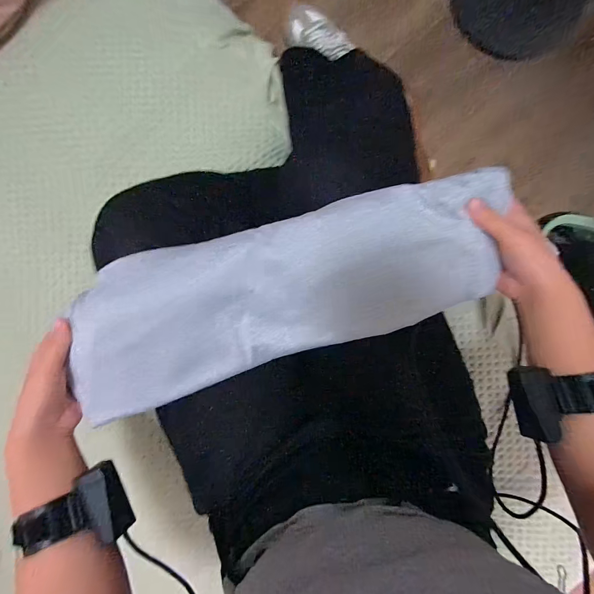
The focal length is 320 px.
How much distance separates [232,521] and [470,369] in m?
0.381

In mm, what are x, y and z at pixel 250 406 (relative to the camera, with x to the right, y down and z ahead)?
(-57, 133, 390)

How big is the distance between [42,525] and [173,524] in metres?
0.248

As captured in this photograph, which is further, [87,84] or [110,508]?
[87,84]

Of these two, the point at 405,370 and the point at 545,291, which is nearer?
the point at 545,291

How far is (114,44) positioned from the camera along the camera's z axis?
0.469 meters

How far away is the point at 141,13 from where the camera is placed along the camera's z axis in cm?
47.2

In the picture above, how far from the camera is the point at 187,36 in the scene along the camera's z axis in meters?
0.482

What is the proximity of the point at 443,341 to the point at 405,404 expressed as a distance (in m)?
0.093

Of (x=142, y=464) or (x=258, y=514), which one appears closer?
(x=258, y=514)

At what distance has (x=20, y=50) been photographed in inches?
18.06

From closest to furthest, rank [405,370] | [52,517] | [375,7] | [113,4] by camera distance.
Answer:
[52,517]
[405,370]
[113,4]
[375,7]

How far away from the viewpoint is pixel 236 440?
37.4cm

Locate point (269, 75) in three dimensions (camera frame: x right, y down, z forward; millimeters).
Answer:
(-41, -328, 476)

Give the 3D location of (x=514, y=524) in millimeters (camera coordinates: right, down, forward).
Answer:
(329, 344, 487)

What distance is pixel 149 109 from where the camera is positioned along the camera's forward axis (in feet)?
1.557

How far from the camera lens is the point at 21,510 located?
31.2cm

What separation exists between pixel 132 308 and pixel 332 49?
582 mm

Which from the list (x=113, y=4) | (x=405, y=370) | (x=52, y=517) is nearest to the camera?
(x=52, y=517)

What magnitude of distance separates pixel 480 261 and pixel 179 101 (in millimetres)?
468

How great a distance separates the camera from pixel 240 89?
0.482m

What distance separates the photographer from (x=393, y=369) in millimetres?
410

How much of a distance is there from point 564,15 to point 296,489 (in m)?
1.492
